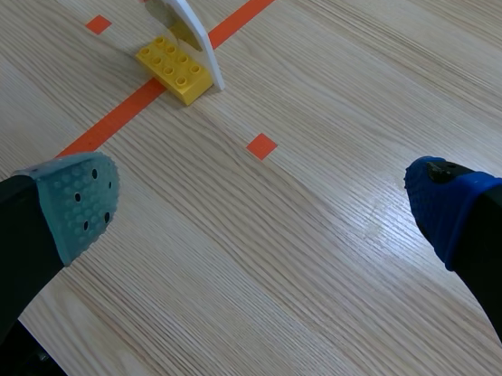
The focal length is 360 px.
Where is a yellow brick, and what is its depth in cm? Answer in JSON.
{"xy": [185, 78], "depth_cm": 30.2}
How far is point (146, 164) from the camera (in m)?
0.294
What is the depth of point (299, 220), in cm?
28.1
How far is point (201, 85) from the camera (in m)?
0.314
